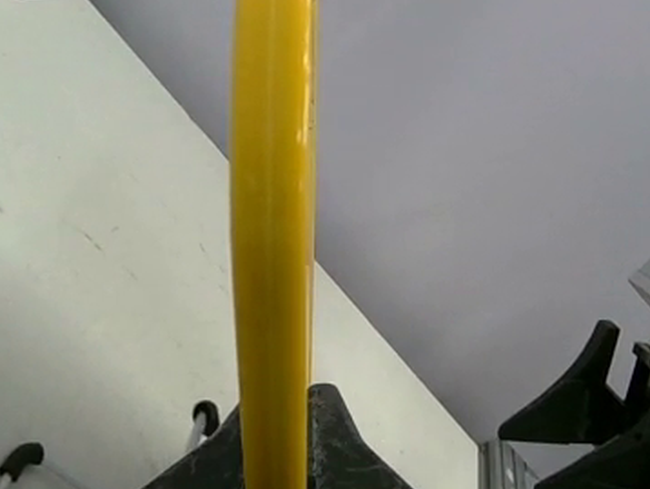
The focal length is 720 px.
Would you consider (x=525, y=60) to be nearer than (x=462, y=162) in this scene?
Yes

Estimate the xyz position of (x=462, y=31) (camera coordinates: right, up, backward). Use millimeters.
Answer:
(136, 209, -728)

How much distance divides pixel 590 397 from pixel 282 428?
52.9cm

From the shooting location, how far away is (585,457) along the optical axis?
46.0 centimetres

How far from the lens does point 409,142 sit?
0.776 meters

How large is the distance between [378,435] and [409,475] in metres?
0.049

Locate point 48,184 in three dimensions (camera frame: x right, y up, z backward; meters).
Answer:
(-0.195, 0.042, -0.507)

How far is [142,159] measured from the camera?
63.2cm

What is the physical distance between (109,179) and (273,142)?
0.536 metres

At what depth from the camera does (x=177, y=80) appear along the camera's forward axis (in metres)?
0.792

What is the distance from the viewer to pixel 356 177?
799 mm

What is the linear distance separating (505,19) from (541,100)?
0.089 m

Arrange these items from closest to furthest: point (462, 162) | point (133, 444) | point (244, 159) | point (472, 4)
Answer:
point (244, 159), point (133, 444), point (472, 4), point (462, 162)

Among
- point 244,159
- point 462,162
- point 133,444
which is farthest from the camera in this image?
point 462,162

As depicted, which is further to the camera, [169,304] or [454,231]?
[454,231]

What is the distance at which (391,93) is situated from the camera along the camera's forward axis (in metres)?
0.760

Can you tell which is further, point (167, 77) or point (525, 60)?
point (167, 77)

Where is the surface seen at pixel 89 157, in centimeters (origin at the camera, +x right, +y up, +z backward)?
(-18.4, 6.8, -56.8)

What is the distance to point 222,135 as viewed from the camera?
807mm

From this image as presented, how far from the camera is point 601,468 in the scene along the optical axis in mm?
454

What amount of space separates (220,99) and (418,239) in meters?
0.267

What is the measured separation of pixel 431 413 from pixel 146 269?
401mm

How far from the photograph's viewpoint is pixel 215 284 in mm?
603
